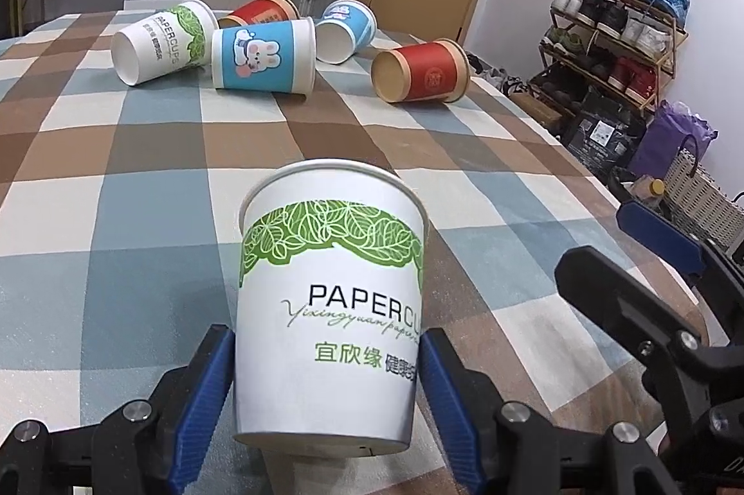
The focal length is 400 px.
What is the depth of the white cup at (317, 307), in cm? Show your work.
Actual span ≈ 5.4 cm
Opposite edges: (238, 305), (420, 310)
Apparent span = √((420 − 238)² + (310 − 305)²) = 182 px
Distance = focal length × actual span ÷ apparent span = 400 × 5.4 ÷ 182 = 11.9 cm
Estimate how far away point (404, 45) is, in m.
0.606
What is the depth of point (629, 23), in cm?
116.9
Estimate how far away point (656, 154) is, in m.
1.155
